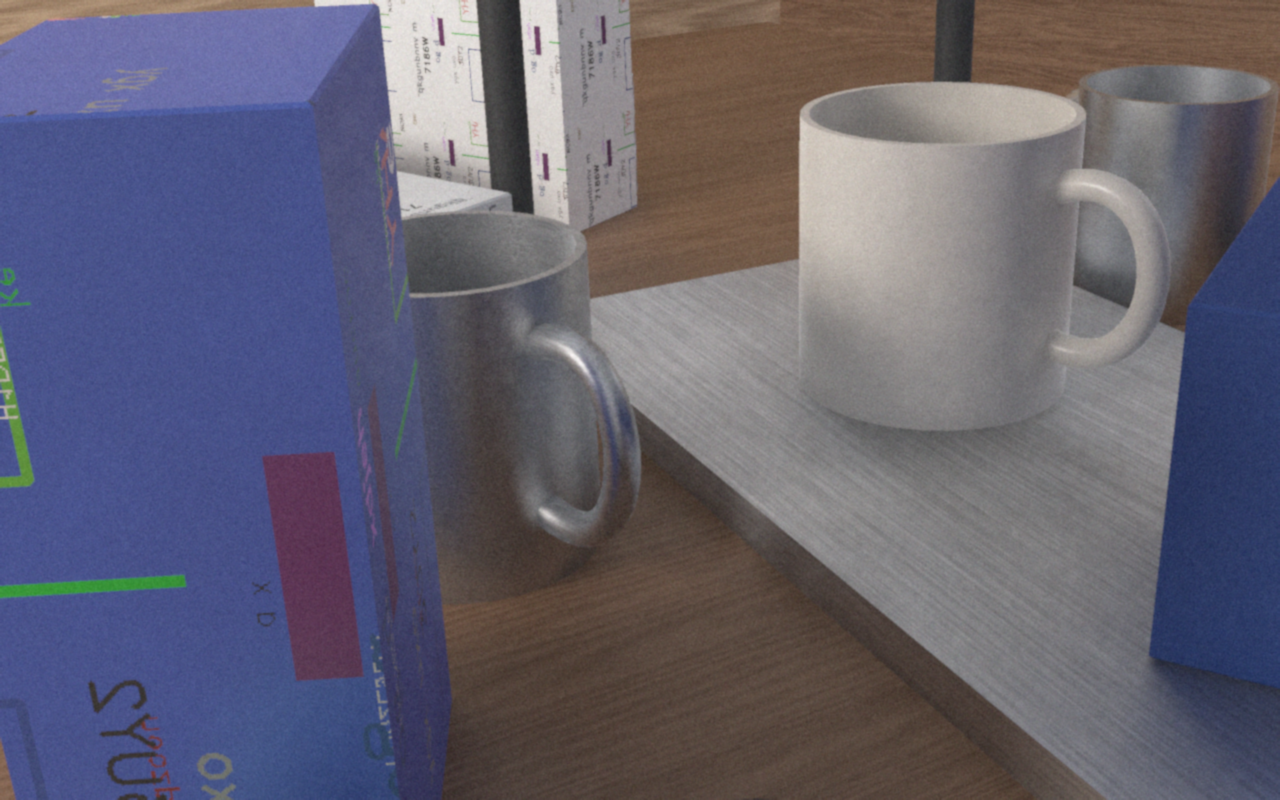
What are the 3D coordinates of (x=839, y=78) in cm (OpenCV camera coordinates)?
(14.1, -22.7, 107.1)

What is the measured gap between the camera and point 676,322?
0.593 m

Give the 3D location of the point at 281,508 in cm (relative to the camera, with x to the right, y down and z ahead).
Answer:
(-6.1, 1.8, 25.7)

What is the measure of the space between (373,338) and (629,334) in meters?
0.305

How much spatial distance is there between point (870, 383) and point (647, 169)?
397 millimetres

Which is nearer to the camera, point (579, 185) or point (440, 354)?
point (440, 354)

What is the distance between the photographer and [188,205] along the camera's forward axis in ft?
0.772

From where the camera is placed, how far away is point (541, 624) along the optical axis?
1.381 ft

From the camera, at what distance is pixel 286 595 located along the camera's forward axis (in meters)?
0.263

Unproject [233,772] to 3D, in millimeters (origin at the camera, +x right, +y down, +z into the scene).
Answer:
(-74, 68, 277)

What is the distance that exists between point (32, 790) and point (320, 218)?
12.3 cm

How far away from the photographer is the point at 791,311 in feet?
1.966

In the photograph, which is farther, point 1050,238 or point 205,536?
point 1050,238

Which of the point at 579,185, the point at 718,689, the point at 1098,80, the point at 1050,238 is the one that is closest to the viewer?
the point at 718,689

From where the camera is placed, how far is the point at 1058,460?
0.469 m

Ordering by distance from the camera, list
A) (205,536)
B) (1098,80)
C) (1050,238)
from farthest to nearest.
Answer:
(1098,80) > (1050,238) > (205,536)

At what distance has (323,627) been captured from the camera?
0.874 feet

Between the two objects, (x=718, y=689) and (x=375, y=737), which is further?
(x=718, y=689)

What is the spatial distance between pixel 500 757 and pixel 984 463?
0.186m

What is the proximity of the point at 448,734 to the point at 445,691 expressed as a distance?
11mm

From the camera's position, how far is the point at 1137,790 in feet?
1.059

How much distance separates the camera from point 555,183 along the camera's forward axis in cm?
74.4

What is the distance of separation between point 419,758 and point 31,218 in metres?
0.139
